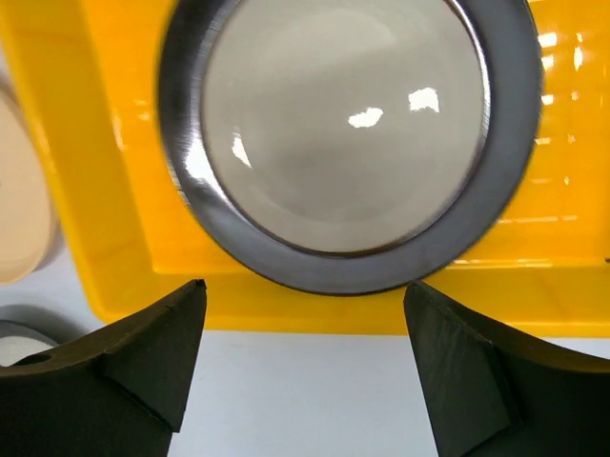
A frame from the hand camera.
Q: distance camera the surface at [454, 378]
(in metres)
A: Approximately 0.099 m
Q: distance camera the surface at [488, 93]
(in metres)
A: Approximately 0.193 m
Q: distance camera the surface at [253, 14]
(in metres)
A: Approximately 0.209 m
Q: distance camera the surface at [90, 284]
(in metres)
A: Approximately 0.262 m
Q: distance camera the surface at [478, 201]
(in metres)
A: Approximately 0.208 m
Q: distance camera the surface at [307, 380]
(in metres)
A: Approximately 0.322 m
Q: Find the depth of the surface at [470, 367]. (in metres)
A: Approximately 0.089 m
